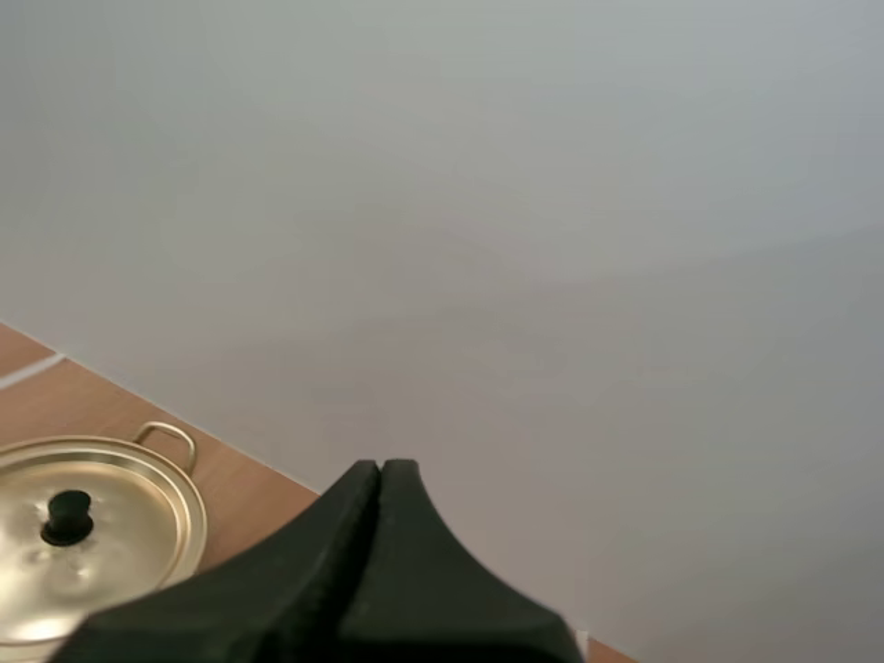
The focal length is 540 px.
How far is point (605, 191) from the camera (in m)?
0.372
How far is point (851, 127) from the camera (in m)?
0.322
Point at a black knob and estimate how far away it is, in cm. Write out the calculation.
Location: (68, 515)
Opposite edges: (66, 491), (66, 546)
Size in pixels = 546 - 491 = 55 px
Physical size ≈ 3.4 cm
Depth = focal length · physical size / size in pixels = 540 · 3.4 / 55 = 33.4 cm
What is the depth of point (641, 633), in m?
0.508
